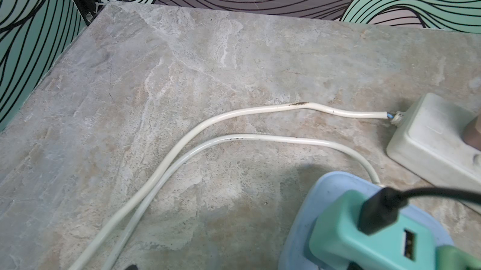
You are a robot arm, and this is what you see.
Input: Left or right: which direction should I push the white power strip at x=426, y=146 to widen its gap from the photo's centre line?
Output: right
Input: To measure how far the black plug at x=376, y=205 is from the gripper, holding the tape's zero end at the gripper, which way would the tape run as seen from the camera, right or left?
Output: right
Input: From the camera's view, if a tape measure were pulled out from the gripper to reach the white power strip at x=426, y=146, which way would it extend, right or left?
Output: right
